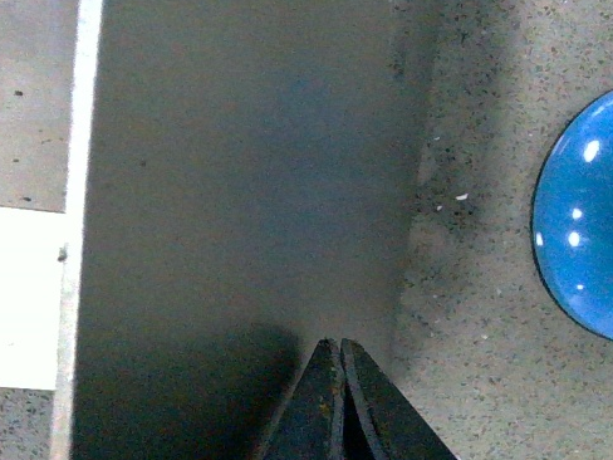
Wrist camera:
the spot at pixel (14, 438) depth ... 0.234 m.
the spot at pixel (601, 414) depth ... 0.281 m.
the spot at pixel (481, 157) depth ... 0.255 m.
the spot at pixel (60, 52) depth ... 0.218 m.
the spot at pixel (578, 270) depth ... 0.252 m.
